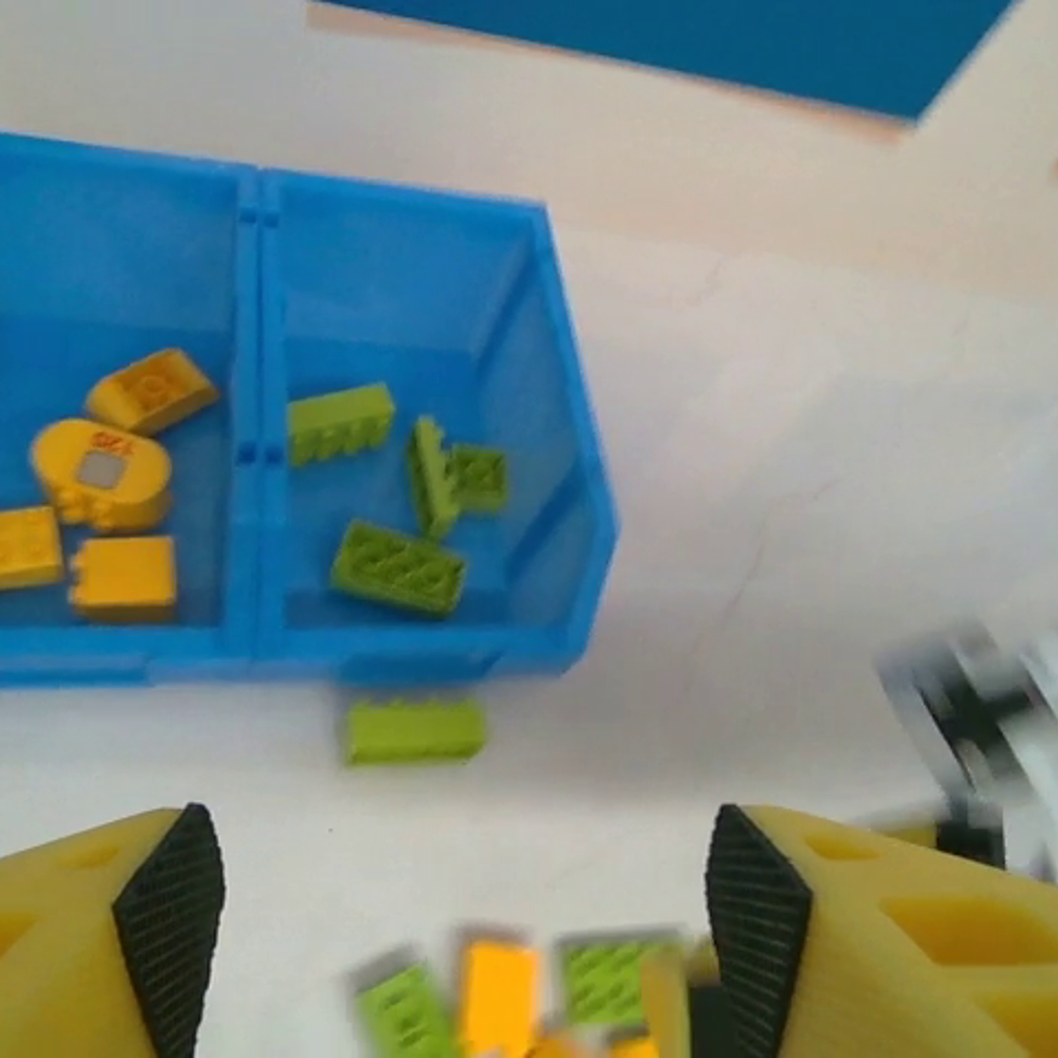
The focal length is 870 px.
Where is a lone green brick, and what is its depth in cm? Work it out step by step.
Position in the image: (415, 730)
Edges: (342, 735), (485, 725)
Apparent size = √((485 - 342)² + (735 - 725)²) = 143 px
Actual size ≈ 6.6 cm
Distance from the camera = focal length × actual size / apparent size = 870 × 6.6 / 143 = 40.2 cm
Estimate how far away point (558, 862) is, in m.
0.409
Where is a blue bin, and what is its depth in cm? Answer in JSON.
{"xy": [29, 651], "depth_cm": 34.1}
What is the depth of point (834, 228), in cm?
66.6
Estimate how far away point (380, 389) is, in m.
0.475
